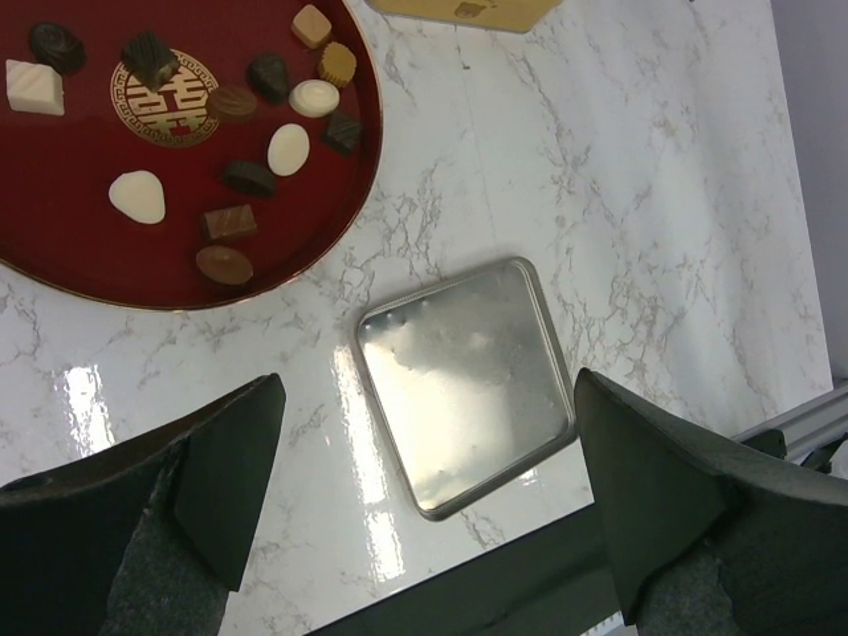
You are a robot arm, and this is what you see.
The off-center distance of the chocolate @ <54, 45> from the gripper centerline is 23 centimeters to the left.
The lateral correction needed for the red dish @ <66, 237> is to the left.
With the gripper as reference, the shallow square silver-grey tray @ <464, 354> sits to the right.
The side of the gripper that the round gold emblem @ <168, 118> is on is the left.
For the fingertips to be even with the round gold emblem @ <168, 118>, the arm must advance 26 centimeters.
To be level with the red dish @ <66, 237>, the gripper must still advance 17 centimeters.
